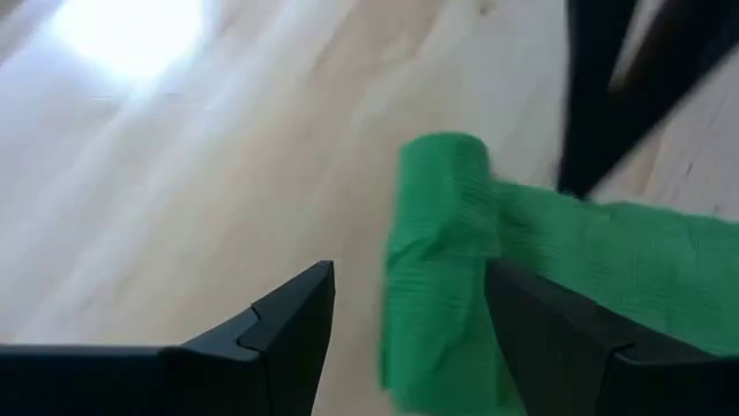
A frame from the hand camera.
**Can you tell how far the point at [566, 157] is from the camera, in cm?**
11 centimeters

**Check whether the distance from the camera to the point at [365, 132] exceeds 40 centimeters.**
No

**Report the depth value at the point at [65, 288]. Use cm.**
18 centimeters

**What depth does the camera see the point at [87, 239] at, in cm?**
18 centimeters

